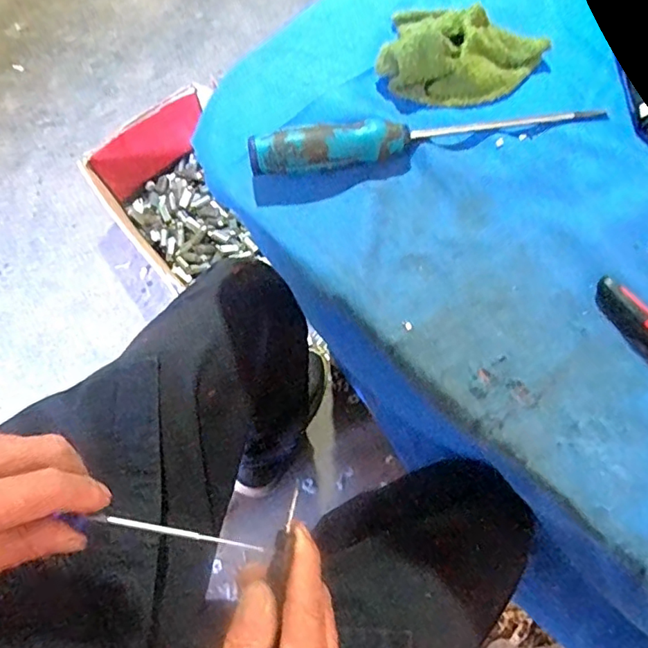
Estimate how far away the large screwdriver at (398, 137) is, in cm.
36.5
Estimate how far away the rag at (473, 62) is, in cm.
38.4
